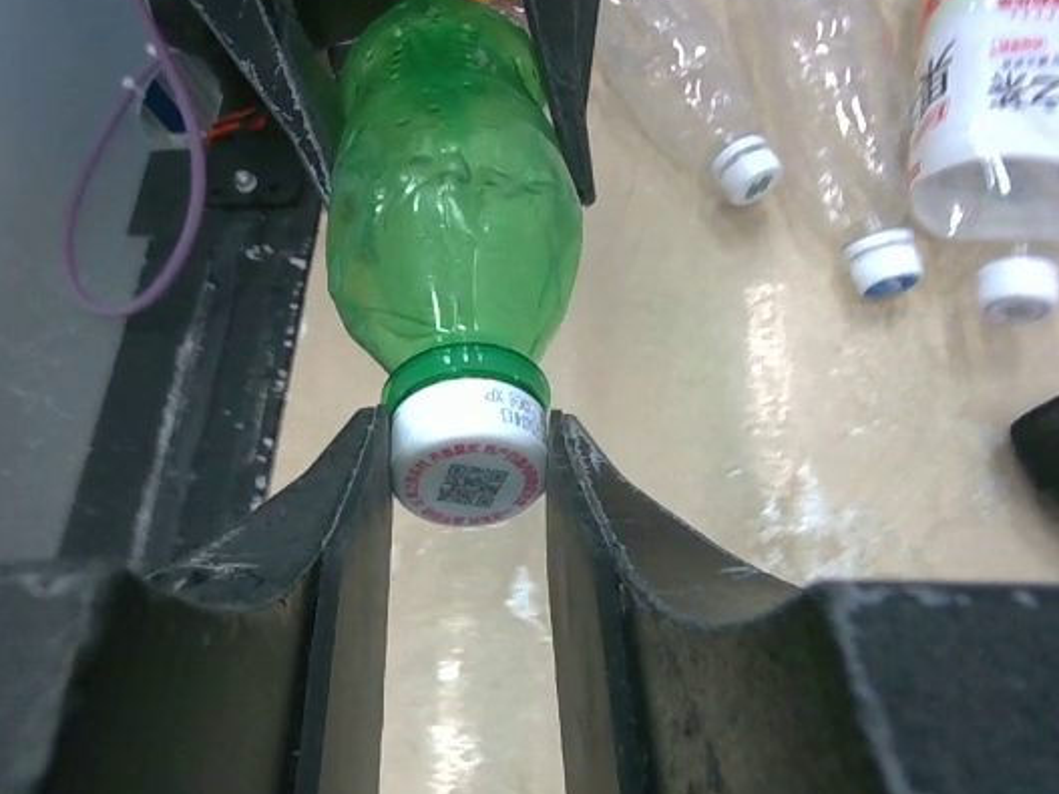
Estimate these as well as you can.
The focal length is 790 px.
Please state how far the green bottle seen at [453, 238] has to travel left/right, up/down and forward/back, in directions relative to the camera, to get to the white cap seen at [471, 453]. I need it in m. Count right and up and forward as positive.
0.004, -0.039, -0.024
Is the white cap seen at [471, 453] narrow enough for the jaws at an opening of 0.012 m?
no
